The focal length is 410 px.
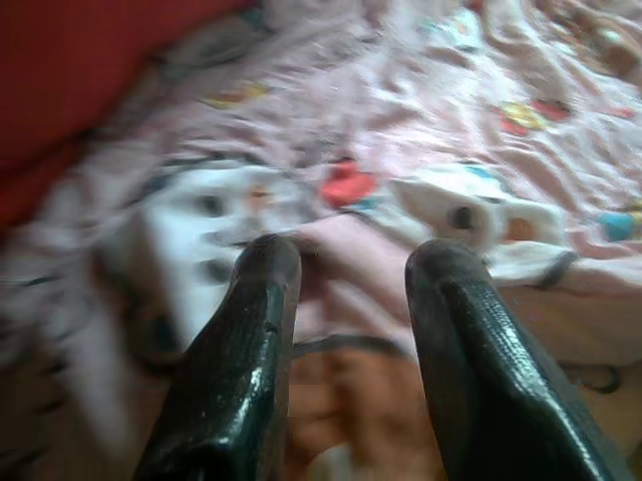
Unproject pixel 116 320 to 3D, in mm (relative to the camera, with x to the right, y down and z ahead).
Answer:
(-142, 55, 281)

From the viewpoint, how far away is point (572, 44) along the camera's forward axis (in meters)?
0.713

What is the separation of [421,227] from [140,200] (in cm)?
22.9

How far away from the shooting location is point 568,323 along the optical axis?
0.851ft

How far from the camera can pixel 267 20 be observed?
576mm

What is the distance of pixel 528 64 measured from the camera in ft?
1.958

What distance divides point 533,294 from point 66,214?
0.369 metres

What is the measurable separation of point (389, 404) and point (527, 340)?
0.188 m

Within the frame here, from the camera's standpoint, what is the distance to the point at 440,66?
54.3 cm

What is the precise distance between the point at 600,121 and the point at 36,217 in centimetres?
59.5

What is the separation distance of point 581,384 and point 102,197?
1.301 ft

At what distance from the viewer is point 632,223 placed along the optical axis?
0.363 metres

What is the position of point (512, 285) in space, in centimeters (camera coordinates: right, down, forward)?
(13.0, 3.0, 27.5)

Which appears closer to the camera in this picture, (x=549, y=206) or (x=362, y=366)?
(x=362, y=366)

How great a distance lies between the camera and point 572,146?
1.444 ft

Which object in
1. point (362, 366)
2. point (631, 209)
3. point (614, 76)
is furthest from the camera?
point (614, 76)

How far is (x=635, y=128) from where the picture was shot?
0.470 m

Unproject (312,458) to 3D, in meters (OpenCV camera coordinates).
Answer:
(-0.005, 0.122, 0.226)

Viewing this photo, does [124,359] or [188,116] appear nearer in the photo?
[124,359]

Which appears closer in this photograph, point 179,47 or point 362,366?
point 362,366

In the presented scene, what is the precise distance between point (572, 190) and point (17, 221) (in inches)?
19.45

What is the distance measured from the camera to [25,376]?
28.7cm

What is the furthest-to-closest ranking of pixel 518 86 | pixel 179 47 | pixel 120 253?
pixel 518 86 > pixel 179 47 > pixel 120 253
